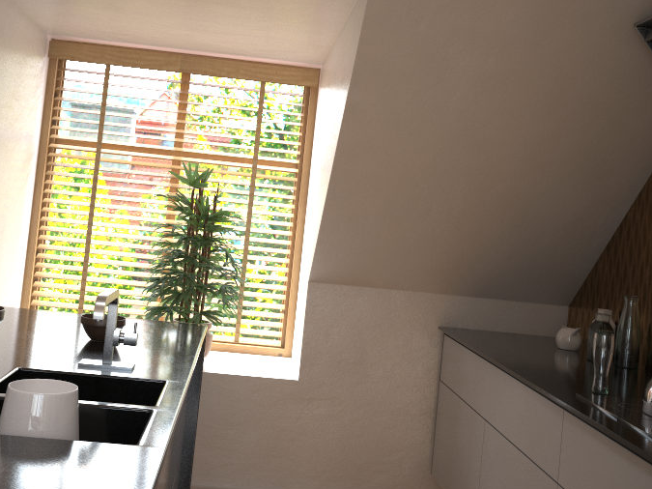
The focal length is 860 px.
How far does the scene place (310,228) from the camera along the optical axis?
4.22 metres

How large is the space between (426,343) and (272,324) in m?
0.91

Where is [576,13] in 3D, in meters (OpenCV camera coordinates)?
(0.83, -0.77, 2.80)

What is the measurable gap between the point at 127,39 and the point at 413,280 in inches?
74.4

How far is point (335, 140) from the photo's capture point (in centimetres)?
338

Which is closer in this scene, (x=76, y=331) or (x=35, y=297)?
(x=76, y=331)

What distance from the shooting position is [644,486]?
2056 mm

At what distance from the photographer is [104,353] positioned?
93.7 inches

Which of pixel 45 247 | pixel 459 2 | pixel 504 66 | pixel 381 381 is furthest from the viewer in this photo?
pixel 45 247

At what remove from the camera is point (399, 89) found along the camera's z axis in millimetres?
3083

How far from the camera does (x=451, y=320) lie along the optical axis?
13.5 ft

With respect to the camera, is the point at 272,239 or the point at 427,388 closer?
the point at 427,388

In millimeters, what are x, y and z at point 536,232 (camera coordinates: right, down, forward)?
(908, -54, 3727)

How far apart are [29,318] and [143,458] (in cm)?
168

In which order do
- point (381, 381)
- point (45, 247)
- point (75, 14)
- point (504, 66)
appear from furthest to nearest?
1. point (45, 247)
2. point (381, 381)
3. point (75, 14)
4. point (504, 66)

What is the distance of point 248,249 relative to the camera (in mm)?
4555

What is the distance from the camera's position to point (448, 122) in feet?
10.5

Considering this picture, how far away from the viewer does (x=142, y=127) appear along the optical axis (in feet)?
14.8

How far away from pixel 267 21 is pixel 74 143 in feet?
5.04

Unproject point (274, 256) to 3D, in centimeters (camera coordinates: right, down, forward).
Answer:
(-28, 6, 471)

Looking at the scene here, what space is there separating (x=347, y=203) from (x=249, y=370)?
1071mm

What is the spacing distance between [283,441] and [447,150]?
1.62m

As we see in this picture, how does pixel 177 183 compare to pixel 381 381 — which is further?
pixel 177 183
